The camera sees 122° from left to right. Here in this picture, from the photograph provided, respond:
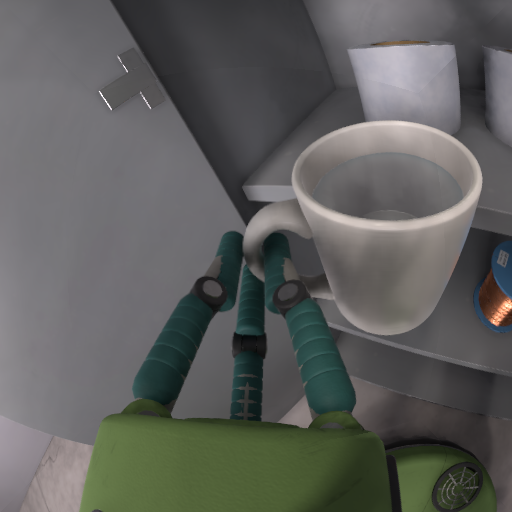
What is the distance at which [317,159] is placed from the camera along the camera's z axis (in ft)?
0.36

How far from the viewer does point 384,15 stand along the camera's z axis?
248 mm

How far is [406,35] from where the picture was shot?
0.26m

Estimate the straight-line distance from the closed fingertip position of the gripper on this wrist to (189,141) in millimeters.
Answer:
140

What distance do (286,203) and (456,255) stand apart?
0.246ft

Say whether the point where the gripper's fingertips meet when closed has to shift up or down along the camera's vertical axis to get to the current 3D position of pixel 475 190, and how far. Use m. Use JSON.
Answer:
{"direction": "up", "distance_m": 0.025}

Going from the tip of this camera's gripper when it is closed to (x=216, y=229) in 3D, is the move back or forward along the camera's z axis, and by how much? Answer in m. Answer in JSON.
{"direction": "forward", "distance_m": 0.124}

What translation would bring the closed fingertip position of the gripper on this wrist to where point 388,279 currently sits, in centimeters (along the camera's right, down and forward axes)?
(5.0, 0.5, -5.1)

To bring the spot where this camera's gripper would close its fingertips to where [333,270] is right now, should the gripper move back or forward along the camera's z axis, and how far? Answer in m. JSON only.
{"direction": "back", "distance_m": 0.029}

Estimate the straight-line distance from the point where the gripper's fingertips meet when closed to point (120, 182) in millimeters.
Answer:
137

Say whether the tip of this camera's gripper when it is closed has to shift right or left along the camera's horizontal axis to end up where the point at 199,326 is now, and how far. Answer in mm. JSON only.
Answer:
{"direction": "left", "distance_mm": 18}

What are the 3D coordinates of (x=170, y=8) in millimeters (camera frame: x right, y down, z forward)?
(-89, -259, 143)

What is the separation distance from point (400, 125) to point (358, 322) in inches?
4.29

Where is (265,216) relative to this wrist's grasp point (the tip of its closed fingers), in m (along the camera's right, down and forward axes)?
(0.005, -0.021, -0.029)

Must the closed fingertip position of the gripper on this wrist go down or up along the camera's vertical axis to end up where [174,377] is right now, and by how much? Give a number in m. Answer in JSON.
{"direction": "down", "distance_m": 0.030}

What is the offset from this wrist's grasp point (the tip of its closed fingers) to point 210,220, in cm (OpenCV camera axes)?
(-4.6, -4.1, 11.5)

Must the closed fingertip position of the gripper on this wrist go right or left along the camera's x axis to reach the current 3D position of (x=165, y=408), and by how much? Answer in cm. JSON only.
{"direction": "left", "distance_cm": 2.2}

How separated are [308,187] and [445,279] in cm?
7.5

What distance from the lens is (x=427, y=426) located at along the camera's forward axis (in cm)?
49.2

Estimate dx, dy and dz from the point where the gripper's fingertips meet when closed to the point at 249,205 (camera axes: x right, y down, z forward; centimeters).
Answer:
(-0.7, -6.9, 17.3)
